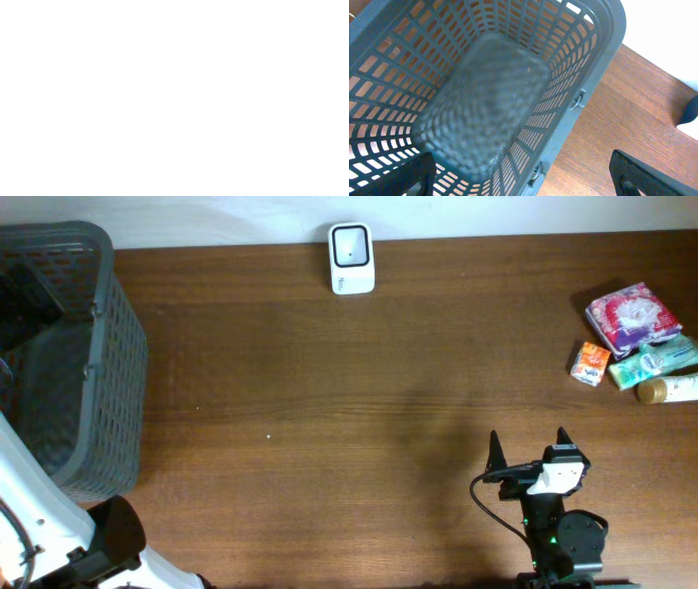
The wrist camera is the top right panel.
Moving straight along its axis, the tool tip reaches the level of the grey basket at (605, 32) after 18 cm.
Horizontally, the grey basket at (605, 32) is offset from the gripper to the right.
